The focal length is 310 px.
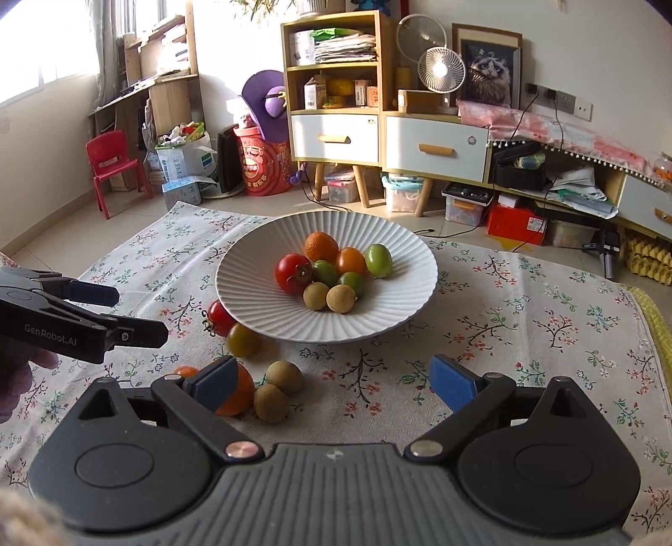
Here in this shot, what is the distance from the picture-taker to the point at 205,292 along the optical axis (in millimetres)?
320

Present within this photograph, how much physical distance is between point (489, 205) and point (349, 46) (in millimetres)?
752

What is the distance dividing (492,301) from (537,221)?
87.9cm

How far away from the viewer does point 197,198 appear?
54.85 inches

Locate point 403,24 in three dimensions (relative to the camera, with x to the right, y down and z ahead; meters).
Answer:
(0.268, -0.993, 0.857)

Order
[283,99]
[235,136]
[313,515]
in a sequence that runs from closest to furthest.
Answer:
1. [313,515]
2. [283,99]
3. [235,136]

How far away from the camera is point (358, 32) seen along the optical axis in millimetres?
822

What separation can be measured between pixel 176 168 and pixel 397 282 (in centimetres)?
154.3

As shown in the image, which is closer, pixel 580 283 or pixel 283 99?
pixel 580 283

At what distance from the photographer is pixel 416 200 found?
113.9 cm

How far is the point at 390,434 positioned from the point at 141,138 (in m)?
1.967

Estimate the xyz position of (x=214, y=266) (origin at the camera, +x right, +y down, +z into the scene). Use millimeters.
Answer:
(-141, -23, 355)

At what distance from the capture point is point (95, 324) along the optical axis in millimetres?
132

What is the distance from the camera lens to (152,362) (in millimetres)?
250

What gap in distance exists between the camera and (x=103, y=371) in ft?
0.782

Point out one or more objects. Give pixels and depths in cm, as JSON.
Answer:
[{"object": "white ribbed plate", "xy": [252, 294], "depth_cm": 27.8}, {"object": "red chair", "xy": [111, 164], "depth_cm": 154.0}, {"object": "dark olive tomato", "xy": [242, 340], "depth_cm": 24.5}, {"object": "red tomato", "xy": [293, 273], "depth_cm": 27.6}]

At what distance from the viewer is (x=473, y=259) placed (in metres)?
0.342

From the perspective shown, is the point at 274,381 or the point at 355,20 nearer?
the point at 274,381
